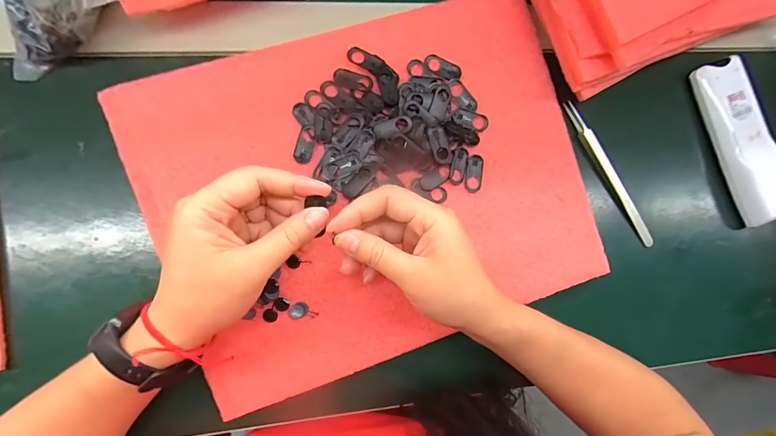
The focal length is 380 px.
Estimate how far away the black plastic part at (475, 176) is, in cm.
32.2
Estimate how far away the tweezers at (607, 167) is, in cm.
34.8
